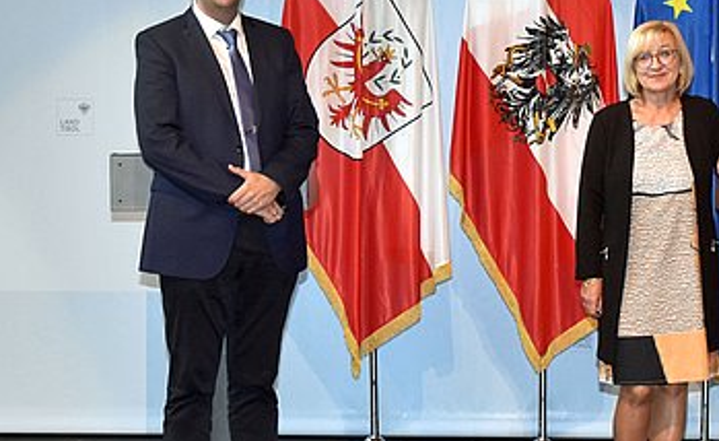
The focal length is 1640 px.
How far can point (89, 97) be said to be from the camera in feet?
21.1

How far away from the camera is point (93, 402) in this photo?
6491 millimetres

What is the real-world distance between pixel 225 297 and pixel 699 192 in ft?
4.48

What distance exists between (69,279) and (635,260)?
2.67 metres

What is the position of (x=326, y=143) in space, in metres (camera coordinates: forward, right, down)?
(5.85, -0.12, -0.28)

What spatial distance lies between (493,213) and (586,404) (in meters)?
0.98

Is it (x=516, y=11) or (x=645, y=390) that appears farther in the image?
(x=516, y=11)

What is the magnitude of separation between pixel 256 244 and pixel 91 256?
212 cm

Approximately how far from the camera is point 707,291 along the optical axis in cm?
464

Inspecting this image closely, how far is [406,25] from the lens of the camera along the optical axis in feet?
19.2

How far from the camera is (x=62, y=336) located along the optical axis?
650cm

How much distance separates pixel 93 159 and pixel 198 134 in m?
2.04

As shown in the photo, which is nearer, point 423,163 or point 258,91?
point 258,91

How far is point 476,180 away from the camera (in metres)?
5.92

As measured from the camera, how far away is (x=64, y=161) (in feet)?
21.1

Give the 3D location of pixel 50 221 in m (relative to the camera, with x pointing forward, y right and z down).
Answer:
(6.47, -1.21, 0.00)

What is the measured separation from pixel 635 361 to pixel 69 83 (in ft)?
9.13

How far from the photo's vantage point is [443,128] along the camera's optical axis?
243 inches

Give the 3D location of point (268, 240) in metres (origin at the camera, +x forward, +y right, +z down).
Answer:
(4.53, -0.25, 0.05)

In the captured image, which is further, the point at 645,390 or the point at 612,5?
the point at 612,5

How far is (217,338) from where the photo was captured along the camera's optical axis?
14.9ft
